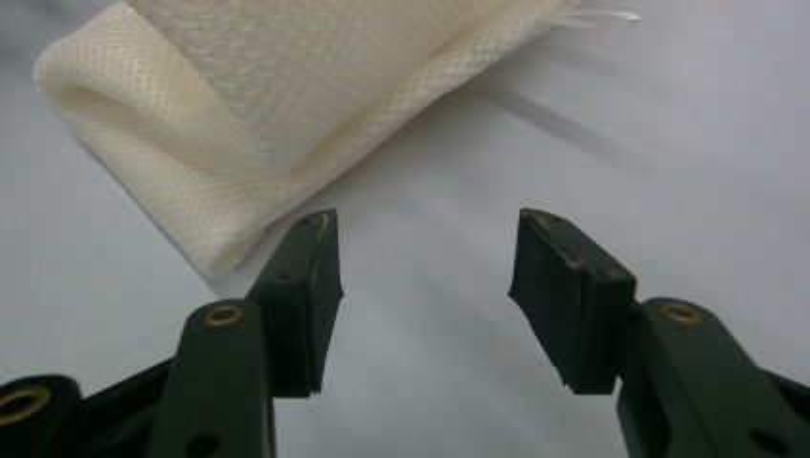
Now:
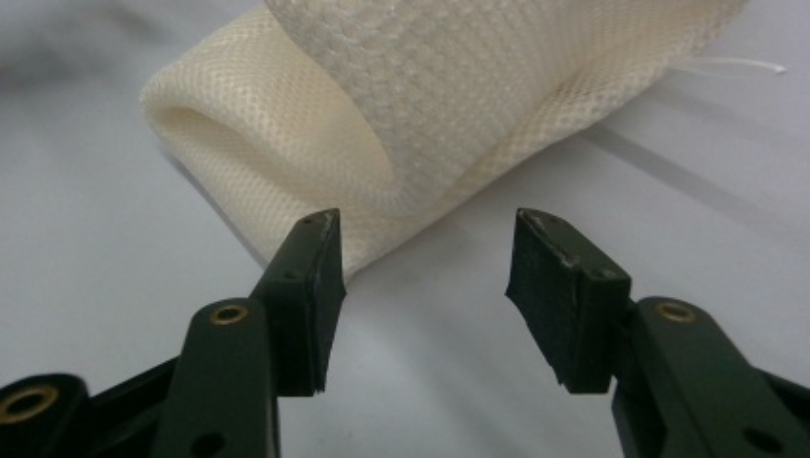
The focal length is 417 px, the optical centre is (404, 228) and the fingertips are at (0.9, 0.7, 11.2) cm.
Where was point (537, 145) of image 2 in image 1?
[417, 102]
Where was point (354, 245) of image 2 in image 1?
[242, 209]
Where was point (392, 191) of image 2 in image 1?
[257, 161]
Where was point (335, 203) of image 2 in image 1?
[226, 171]
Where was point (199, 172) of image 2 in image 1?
[102, 151]
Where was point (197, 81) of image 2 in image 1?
[83, 55]
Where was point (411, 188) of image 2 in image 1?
[273, 157]
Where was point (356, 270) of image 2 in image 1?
[251, 234]
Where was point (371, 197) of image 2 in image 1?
[252, 163]
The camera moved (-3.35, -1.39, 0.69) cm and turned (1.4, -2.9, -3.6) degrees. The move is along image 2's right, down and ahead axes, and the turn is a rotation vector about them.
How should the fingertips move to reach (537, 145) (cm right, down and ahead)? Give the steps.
Match in image 1: (417, 102)
Lens distortion: small
Without the rotation = (417, 102) rotated by (-1.4, 2.9, 3.6) degrees = (446, 114)
Disparity in x = 446 - 537 = -91 px
Pixels from centre = 446 - 404 = 42 px
Depth = (focal length × move right - pixels from centre × move ahead) / disparity = (417 × (-3.35) - 42 × 0.69) / (-91) = (-1396.95 - 28.98) / (-91) = -1425.93 / (-91) = 15.7 cm
Right of the camera = (x - centre x) × depth / focal length = (537 - 404) × 15.7 / 417 = 5.0 cm
Down from the camera = (y - centre y) × depth / focal length = (145 - 228) × 15.7 / 417 = -3.1 cm
From the fingertips = (right, down, depth) - fingertips = (5.0, -3.1, 15.7) - (0.9, 0.7, 11.2) = (4.1, -3.8, 4.5) cm
Between the fingers? no
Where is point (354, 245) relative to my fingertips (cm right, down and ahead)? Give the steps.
Match in image 1: (242, 209)
Lens distortion: small
Without the rotation = (242, 209) rotated by (-1.4, 2.9, 3.6) degrees = (267, 210)
Disparity in x = 267 - 354 = -87 px
Pixels from centre = 267 - 404 = -137 px
Depth = (focal length × move right - pixels from centre × move ahead) / disparity = (417 × (-3.35) - (-137) × 0.69) / (-87) = (-1396.95 - (-94.53)) / (-87) = -1302.42 / (-87) = 15.0 cm
Right of the camera = (x - centre x) × depth / focal length = (354 - 404) × 15.0 / 417 = -1.8 cm
Down from the camera = (y - centre y) × depth / focal length = (245 - 228) × 15.0 / 417 = 0.6 cm
From the fingertips = (right, down, depth) - fingertips = (-1.8, 0.6, 15.0) - (0.9, 0.7, 11.2) = (-2.7, -0.1, 3.8) cm
Between the fingers? no
